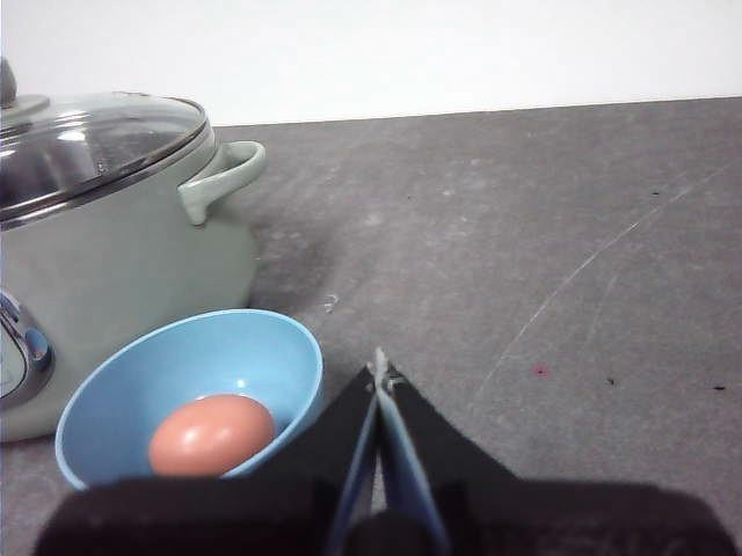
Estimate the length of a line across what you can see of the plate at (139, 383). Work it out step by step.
Physical size ≈ 11.9 cm
Edges: (66, 405), (323, 386)
Size in pixels = sqrt((323 - 66)^2 + (405 - 386)^2) = 258 px
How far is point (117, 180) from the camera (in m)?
0.261
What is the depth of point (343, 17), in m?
0.705
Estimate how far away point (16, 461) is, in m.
0.292
